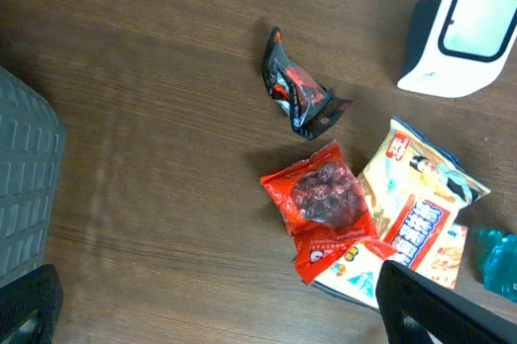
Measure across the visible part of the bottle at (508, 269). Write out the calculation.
Physical size: about 7.5 cm
Edges: (508, 235), (508, 299)
Size in the image = 299 - 235 = 64 px
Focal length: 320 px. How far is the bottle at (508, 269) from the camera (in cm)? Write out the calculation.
Depth = focal length * physical size / size in the image = 320 * 7.5 / 64 = 37.5 cm
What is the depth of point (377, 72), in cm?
40.8
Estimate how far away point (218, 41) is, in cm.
40.3
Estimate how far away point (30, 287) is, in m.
0.080
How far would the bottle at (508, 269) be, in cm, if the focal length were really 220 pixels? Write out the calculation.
Depth = focal length * physical size / size in the image = 220 * 7.5 / 64 = 25.8 cm
